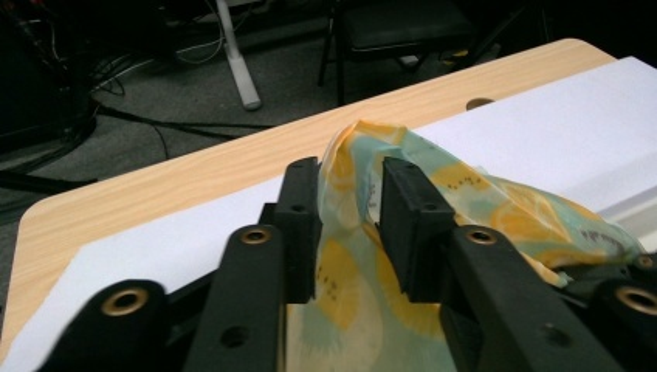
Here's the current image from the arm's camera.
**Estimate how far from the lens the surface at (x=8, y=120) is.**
1169 mm

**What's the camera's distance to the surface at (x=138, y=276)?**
287 mm

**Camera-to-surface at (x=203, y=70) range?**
1582 mm

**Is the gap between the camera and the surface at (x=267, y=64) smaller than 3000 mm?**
Yes

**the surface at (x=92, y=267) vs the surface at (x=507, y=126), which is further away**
The surface at (x=507, y=126)

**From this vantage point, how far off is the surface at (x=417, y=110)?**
438 mm

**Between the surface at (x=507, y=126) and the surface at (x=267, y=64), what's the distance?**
1407 mm

